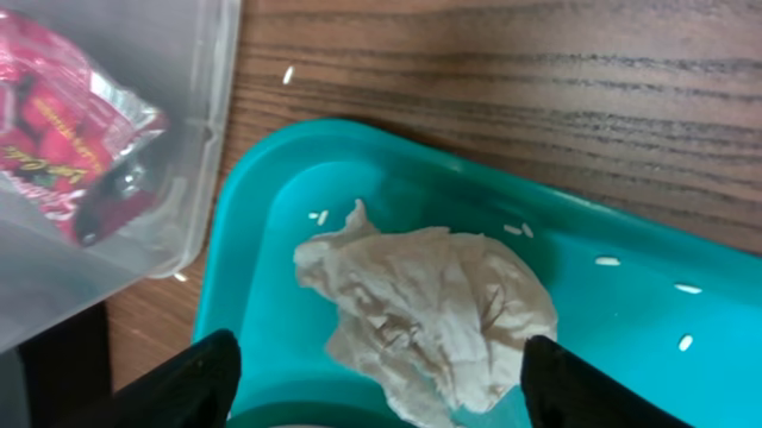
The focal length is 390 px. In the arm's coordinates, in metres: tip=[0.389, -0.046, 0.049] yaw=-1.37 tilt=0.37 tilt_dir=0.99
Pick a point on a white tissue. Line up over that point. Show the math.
White tissue: at (441, 297)
Where the gripper would land: (383, 341)
Error right in the image ≈ 0.014 m
Error up in the image ≈ 0.013 m
Image right, in the arm's axes = (cos(yaw), sin(yaw)) = (cos(-1.37), sin(-1.37)) = (0.199, -0.980)
Image up, in the arm's axes = (-sin(yaw), cos(yaw)) = (0.980, 0.199)
Move = error right × image right + error up × image up = 0.014 × (0.199, -0.980) + 0.013 × (0.980, 0.199) = (0.016, -0.011) m
Target = tip + move = (0.389, -0.046) + (0.016, -0.011) = (0.405, -0.057) m
Distance to move = √(0.016² + (-0.011)²) = 0.019 m
Lined up before moving (within 0.02 m)? 0.019 < 0.02, so yes
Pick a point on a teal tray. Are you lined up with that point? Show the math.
Teal tray: at (329, 162)
Where the gripper would land: (383, 341)
Error right in the image ≈ -0.034 m
Error up in the image ≈ 0.043 m
Image right, in the arm's axes = (cos(yaw), sin(yaw)) = (cos(-1.37), sin(-1.37)) = (0.199, -0.980)
Image up, in the arm's axes = (-sin(yaw), cos(yaw)) = (0.980, 0.199)
Move = error right × image right + error up × image up = -0.034 × (0.199, -0.980) + 0.043 × (0.980, 0.199) = (0.035, 0.042) m
Target = tip + move = (0.389, -0.046) + (0.035, 0.042) = (0.424, -0.004) m
Distance to move = √(0.035² + 0.042²) = 0.055 m
Lined up (within 0.02 m)? 0.055 ≥ 0.02, so no
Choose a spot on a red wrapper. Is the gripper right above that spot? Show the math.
Red wrapper: at (77, 124)
Where the gripper would land: (383, 341)
Error right in the image ≈ -0.145 m
Error up in the image ≈ 0.056 m
Image right, in the arm's axes = (cos(yaw), sin(yaw)) = (cos(-1.37), sin(-1.37)) = (0.199, -0.980)
Image up, in the arm's axes = (-sin(yaw), cos(yaw)) = (0.980, 0.199)
Move = error right × image right + error up × image up = -0.145 × (0.199, -0.980) + 0.056 × (0.980, 0.199) = (0.026, 0.153) m
Target = tip + move = (0.389, -0.046) + (0.026, 0.153) = (0.415, 0.107) m
Distance to move = √(0.026² + 0.153²) = 0.155 m
Lined up (within 0.02 m)? 0.155 ≥ 0.02, so no
